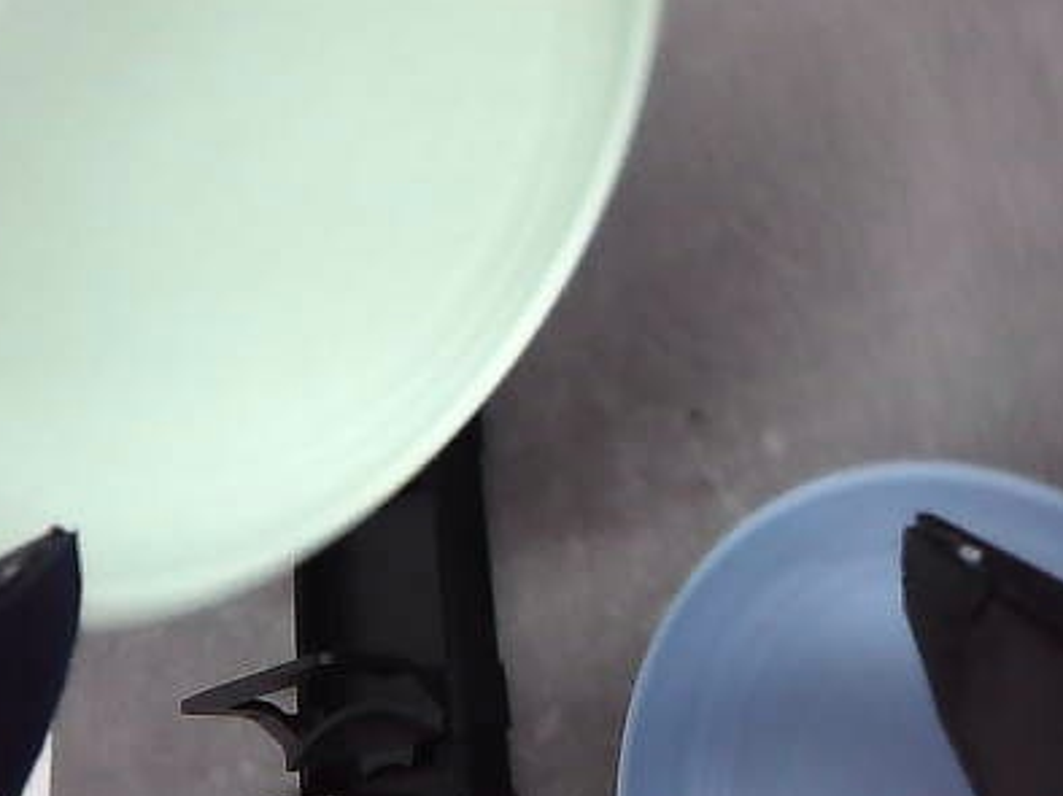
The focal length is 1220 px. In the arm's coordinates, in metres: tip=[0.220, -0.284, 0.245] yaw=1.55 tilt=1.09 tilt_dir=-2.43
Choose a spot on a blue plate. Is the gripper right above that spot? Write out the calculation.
Blue plate: pixel (910, 719)
Spot straight below the gripper: right of the image
Gap right in the image ≈ -0.105 m
Gap up in the image ≈ -0.007 m
Image right, in the arm's axes = (cos(yaw), sin(yaw)) = (cos(1.55), sin(1.55)) = (0.021, 1.000)
Image up, in the arm's axes = (-sin(yaw), cos(yaw)) = (-1.000, 0.021)
Move = gap right * image right + gap up * image up = -0.105 * (0.021, 1.000) + (-0.007) * (-1.000, 0.021) = (0.005, -0.105) m
Goal = tip + move = (0.220, -0.284) + (0.005, -0.105) = (0.225, -0.389) m
Length of the move = sqrt(0.005^2 + (-0.105)^2) = 0.105 m
Lined up (within 0.02 m)? 0.105 >= 0.02, so no
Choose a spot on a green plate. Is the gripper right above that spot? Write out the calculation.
Green plate: pixel (206, 128)
Spot straight below the gripper: right of the image
Gap right in the image ≈ -0.132 m
Gap up in the image ≈ 0.119 m
Image right, in the arm's axes = (cos(yaw), sin(yaw)) = (cos(1.55), sin(1.55)) = (0.021, 1.000)
Image up, in the arm's axes = (-sin(yaw), cos(yaw)) = (-1.000, 0.021)
Move = gap right * image right + gap up * image up = -0.132 * (0.021, 1.000) + 0.119 * (-1.000, 0.021) = (-0.122, -0.130) m
Goal = tip + move = (0.220, -0.284) + (-0.122, -0.130) = (0.098, -0.414) m
Length of the move = sqrt((-0.122)^2 + (-0.130)^2) = 0.178 m
Lined up (within 0.02 m)? 0.178 >= 0.02, so no
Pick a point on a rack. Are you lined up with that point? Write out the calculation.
Rack: pixel (395, 748)
Spot straight below the gripper: right of the image
Gap right in the image ≈ -0.310 m
Gap up in the image ≈ -0.010 m
Image right, in the arm's axes = (cos(yaw), sin(yaw)) = (cos(1.55), sin(1.55)) = (0.021, 1.000)
Image up, in the arm's axes = (-sin(yaw), cos(yaw)) = (-1.000, 0.021)
Move = gap right * image right + gap up * image up = -0.310 * (0.021, 1.000) + (-0.010) * (-1.000, 0.021) = (0.003, -0.310) m
Goal = tip + move = (0.220, -0.284) + (0.003, -0.310) = (0.223, -0.594) m
Length of the move = sqrt(0.003^2 + (-0.310)^2) = 0.310 m
Lined up (within 0.02 m)? 0.310 >= 0.02, so no
